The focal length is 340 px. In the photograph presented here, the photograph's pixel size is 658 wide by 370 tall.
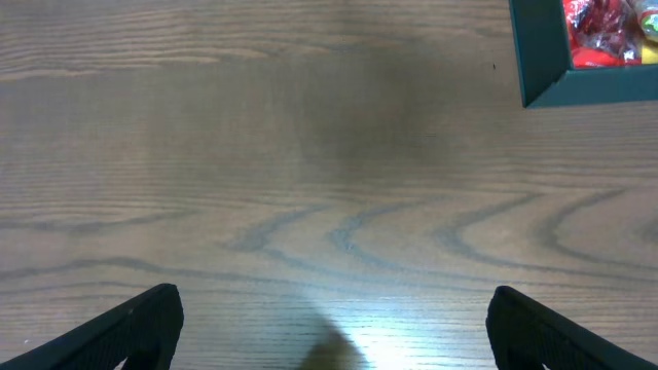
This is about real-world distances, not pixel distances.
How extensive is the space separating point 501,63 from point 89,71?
1.614ft

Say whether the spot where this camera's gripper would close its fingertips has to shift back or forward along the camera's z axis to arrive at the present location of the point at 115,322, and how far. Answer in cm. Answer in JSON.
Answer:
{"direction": "back", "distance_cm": 2.3}

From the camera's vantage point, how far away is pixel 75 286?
1.208ft

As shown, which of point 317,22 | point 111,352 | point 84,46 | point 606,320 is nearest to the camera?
point 111,352

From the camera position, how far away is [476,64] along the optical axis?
36.6 centimetres

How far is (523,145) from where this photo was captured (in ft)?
1.14

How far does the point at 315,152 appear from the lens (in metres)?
0.37

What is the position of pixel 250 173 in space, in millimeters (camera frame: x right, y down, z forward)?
(-90, -14, 370)

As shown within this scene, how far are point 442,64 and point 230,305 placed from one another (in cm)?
34.7

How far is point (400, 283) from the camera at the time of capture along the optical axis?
0.34 metres

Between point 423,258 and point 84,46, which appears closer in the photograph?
point 423,258

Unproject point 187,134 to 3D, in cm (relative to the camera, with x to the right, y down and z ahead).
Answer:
(-16.7, -6.0, 38.6)

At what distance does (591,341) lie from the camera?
0.06m

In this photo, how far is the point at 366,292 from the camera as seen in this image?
0.34 m

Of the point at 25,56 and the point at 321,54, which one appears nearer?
the point at 321,54

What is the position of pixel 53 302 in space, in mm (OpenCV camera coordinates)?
(-308, 130, 367)

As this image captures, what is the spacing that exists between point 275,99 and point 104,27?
25.3cm

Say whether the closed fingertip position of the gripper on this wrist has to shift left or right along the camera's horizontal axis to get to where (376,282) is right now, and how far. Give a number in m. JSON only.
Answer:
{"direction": "right", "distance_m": 0.047}

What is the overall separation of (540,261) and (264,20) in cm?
40.4

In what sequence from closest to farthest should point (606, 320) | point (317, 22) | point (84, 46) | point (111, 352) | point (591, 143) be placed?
point (111, 352), point (606, 320), point (591, 143), point (317, 22), point (84, 46)

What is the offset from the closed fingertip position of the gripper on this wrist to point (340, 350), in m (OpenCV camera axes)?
(0.010, 0.130, 0.234)

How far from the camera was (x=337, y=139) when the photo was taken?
36.7 centimetres

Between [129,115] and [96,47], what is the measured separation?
10.9cm

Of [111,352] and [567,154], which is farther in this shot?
[567,154]

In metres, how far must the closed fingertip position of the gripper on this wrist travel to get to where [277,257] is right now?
0.27

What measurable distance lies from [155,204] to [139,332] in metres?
0.33

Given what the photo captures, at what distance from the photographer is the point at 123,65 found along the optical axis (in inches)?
16.18
